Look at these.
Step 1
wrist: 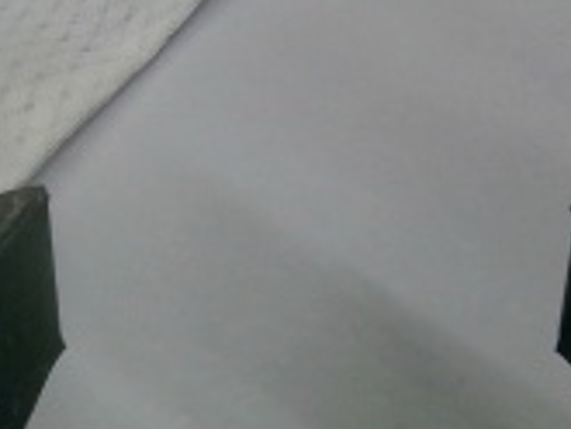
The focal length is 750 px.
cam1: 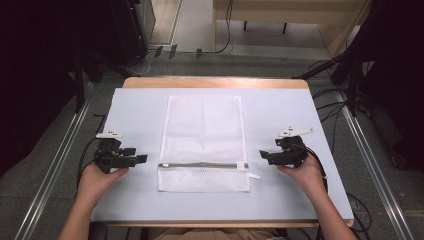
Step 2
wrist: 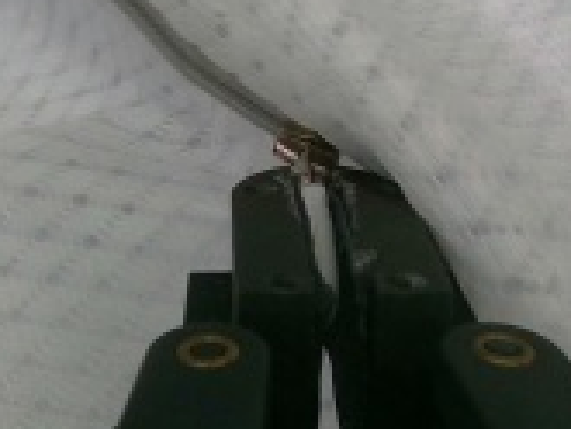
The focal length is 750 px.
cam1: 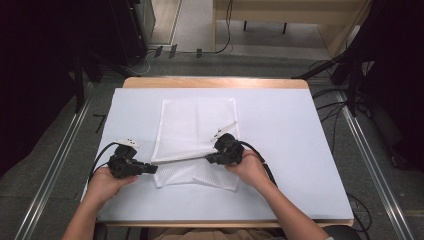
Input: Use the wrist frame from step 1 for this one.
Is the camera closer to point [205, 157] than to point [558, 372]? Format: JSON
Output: {"answer": false}
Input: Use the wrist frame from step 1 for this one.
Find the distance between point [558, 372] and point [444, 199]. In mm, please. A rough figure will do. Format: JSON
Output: {"answer_mm": 38}
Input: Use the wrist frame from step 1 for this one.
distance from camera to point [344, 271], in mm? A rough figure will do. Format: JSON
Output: {"answer_mm": 140}
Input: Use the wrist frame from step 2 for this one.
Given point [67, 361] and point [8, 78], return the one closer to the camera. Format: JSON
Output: {"answer": "point [67, 361]"}
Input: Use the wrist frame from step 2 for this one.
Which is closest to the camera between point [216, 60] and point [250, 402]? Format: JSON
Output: {"answer": "point [250, 402]"}
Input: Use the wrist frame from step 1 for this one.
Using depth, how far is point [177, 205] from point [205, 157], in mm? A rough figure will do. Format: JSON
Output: {"answer_mm": 12}
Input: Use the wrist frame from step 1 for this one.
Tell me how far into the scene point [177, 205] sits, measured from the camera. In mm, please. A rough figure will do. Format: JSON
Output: {"answer_mm": 149}
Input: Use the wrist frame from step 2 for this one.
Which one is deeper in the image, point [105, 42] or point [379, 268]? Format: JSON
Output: {"answer": "point [105, 42]"}
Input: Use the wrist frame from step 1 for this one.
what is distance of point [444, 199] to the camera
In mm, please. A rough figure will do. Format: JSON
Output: {"answer_mm": 146}
